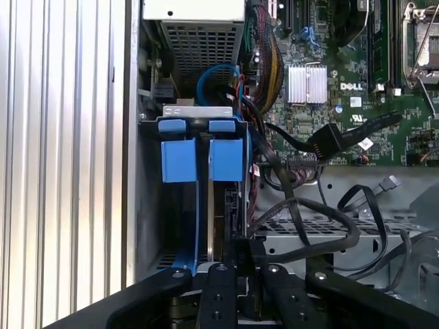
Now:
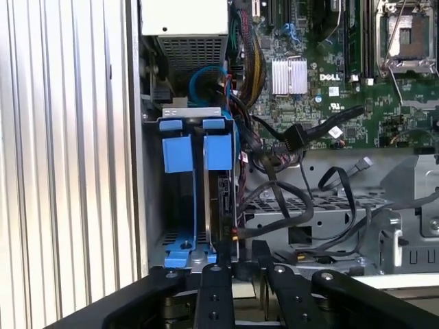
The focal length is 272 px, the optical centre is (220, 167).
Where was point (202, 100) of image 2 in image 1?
[211, 104]
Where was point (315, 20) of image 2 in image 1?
[337, 24]
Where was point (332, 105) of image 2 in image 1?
[354, 116]
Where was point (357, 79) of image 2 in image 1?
[382, 88]
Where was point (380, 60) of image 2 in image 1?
[407, 70]
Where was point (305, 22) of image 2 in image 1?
[325, 27]
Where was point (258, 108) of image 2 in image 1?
[272, 118]
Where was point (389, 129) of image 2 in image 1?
[418, 145]
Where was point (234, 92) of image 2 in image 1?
[247, 96]
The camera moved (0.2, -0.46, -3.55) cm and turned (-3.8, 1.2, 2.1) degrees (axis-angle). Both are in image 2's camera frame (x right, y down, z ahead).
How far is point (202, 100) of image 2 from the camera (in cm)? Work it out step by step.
Same point in image 1: (211, 104)
Lens distortion: small
Without the rotation = (211, 104) rotated by (3.8, -1.2, -2.1) degrees = (202, 85)
Disparity in y = 85 - 100 = -15 px
Pixels from centre = 85 - 167 = -82 px
Depth = (focal length × move down - pixels from centre × move ahead) / disparity = (272 × (-0.46) - (-82) × (-3.55)) / (-15) = (-125.12 - 291.1) / (-15) = -416.22 / (-15) = 27.7 cm
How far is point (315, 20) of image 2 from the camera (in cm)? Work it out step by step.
Same point in image 1: (337, 24)
Lens distortion: small
Without the rotation = (337, 24) rotated by (3.8, -1.2, -2.1) degrees = (329, -3)
Disparity in y = -3 - 20 = -23 px
Pixels from centre = -3 - 167 = -170 px
Depth = (focal length × move down - pixels from centre × move ahead) / disparity = (272 × (-0.46) - (-170) × (-3.55)) / (-23) = (-125.12 - 603.5) / (-23) = -728.62 / (-23) = 31.7 cm
